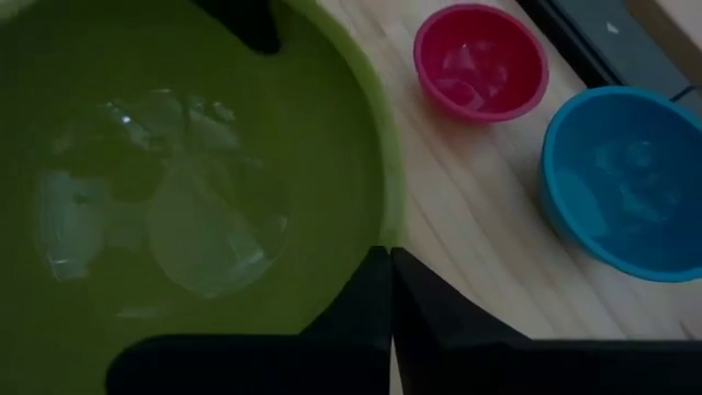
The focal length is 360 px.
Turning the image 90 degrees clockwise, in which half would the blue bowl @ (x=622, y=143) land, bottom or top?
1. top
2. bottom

2

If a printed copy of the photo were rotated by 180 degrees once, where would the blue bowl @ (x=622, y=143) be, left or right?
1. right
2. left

2

